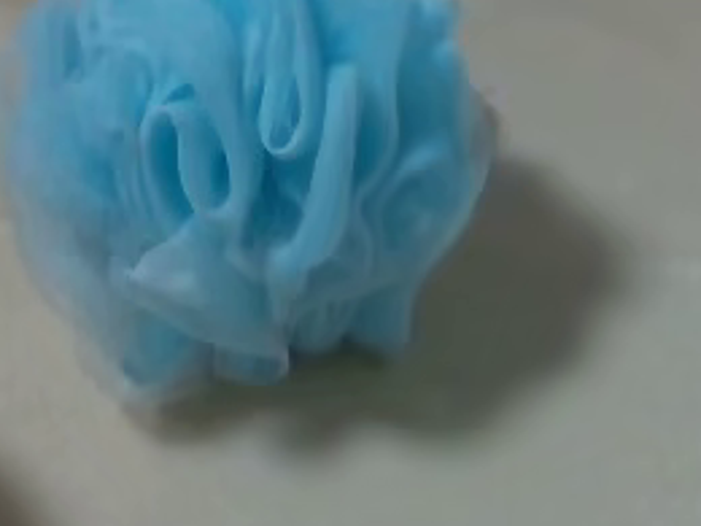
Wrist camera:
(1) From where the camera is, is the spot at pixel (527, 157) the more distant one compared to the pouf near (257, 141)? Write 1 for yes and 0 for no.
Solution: 1
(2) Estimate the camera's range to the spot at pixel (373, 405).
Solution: It's roughly 487 mm from the lens.
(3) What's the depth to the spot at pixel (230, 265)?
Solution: It's 442 mm away.
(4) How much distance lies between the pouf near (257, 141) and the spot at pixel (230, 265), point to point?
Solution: Roughly 34 mm in a straight line.
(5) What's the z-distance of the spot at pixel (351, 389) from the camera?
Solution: About 492 mm from the camera.
